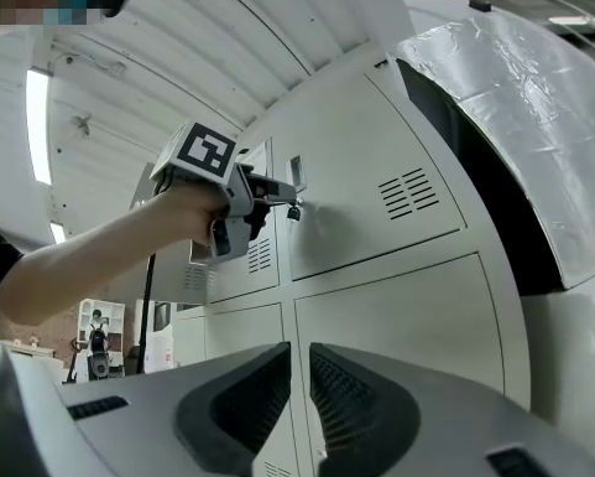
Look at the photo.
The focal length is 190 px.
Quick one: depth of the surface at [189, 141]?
0.170 m
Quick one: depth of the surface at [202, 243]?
0.209 m
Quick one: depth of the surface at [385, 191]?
0.255 m
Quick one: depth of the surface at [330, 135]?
0.358 m
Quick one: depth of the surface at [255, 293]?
0.361 m
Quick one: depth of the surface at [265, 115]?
1.389 m
